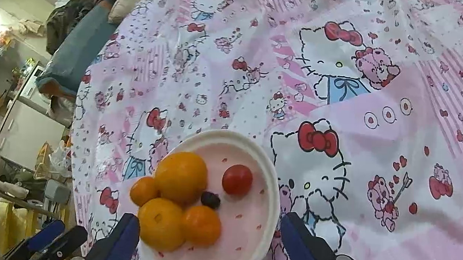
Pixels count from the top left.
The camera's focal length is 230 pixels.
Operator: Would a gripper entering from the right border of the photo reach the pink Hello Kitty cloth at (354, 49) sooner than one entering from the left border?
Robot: Yes
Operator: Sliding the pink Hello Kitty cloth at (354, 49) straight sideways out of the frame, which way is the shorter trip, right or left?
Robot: Right
